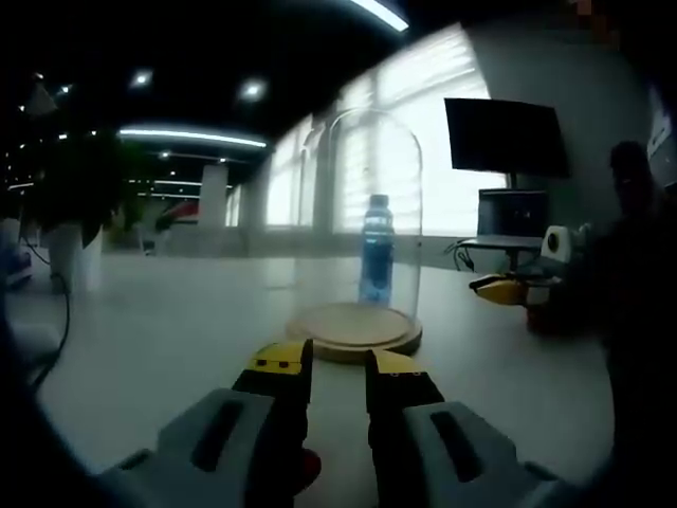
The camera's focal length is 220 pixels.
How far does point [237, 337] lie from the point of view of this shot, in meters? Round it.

0.23 m

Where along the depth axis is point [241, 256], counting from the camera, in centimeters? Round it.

106 cm

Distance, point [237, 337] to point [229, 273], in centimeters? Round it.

47 cm

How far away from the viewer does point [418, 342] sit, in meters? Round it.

0.23 m

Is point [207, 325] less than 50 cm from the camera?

yes

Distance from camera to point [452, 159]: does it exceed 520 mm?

yes

